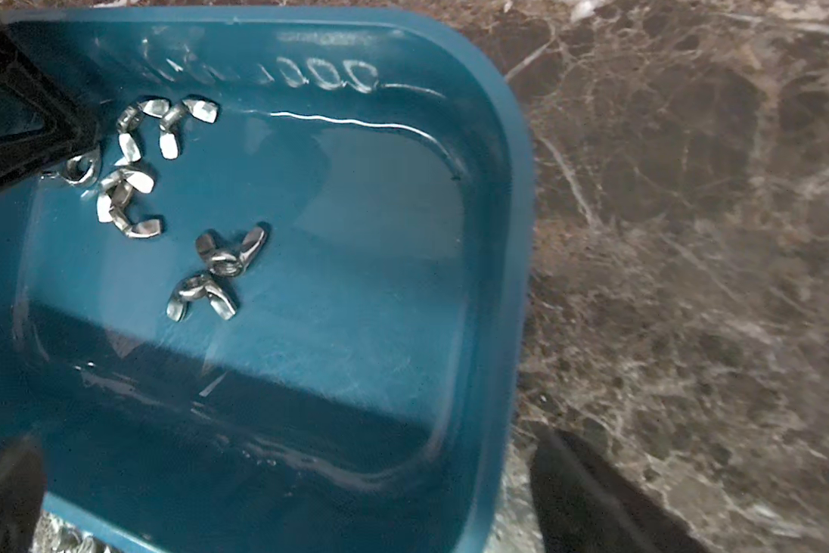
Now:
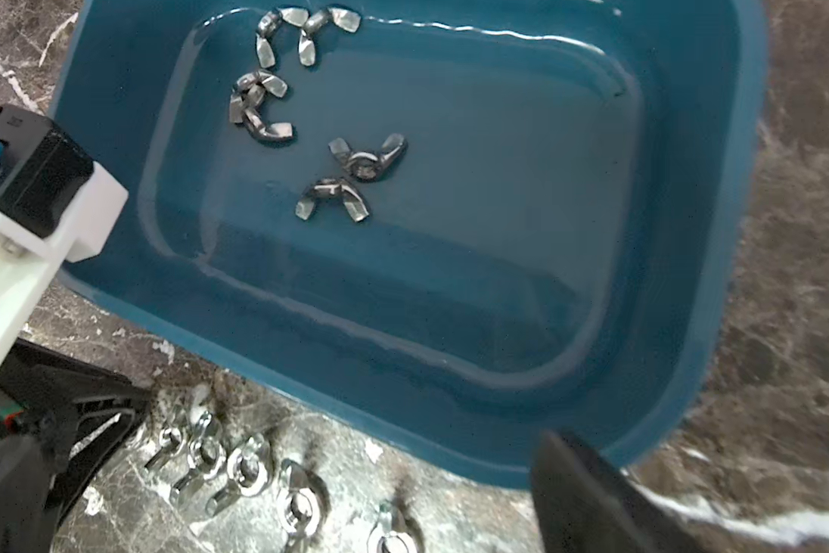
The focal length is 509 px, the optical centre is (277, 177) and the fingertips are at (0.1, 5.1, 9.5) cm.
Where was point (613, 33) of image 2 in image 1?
[442, 122]
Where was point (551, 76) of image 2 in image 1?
[396, 162]
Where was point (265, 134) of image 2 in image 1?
[133, 233]
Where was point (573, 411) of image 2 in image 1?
[430, 508]
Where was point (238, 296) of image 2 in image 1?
[115, 405]
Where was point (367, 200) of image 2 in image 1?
[234, 296]
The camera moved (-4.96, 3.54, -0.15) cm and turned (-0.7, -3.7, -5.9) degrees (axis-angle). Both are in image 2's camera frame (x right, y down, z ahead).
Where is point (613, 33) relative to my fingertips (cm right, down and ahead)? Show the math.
Match in image 1: (442, 122)
Lens distortion: small
Without the rotation = (442, 122) rotated by (0.7, 3.7, 5.9) degrees = (485, 134)
Disparity in x = 485 − 613 = -128 px
Pixels from centre = 485 − 277 = 208 px
Depth = (focal length × move right − pixels from centre × move ahead) ÷ disparity = (509 × (-4.96) − 208 × (-0.15)) ÷ (-128) = (-2524.64 − (-31.2)) ÷ (-128) = -2493.44 ÷ (-128) = 19.5 cm
Right of the camera ≈ 12.9 cm
Down from the camera ≈ -5.2 cm
Offset = (right, down, depth) − fingertips = (12.9, -5.2, 19.5) − (0.1, 5.1, 9.5) = (12.8, -10.3, 10.0) cm
Is that point where the fingertips would close? no
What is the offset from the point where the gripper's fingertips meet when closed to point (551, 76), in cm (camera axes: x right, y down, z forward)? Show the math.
Match in image 1: (396, 162)
Lens distortion: small
Without the rotation = (396, 162) rotated by (0.7, 3.7, 5.9) degrees = (432, 170)
Disparity in x = 432 − 551 = -119 px
Pixels from centre = 432 − 277 = 155 px
Depth = (focal length × move right − pixels from centre × move ahead) ÷ disparity = (509 × (-4.96) − 155 × (-0.15)) ÷ (-119) = (-2524.64 − (-23.25)) ÷ (-119) = -2501.39 ÷ (-119) = 21.0 cm
Right of the camera ≈ 11.3 cm
Down from the camera ≈ -3.9 cm
Offset = (right, down, depth) − fingertips = (11.3, -3.9, 21.0) − (0.1, 5.1, 9.5) = (11.2, -9.0, 11.5) cm
Is that point where the fingertips would close? no
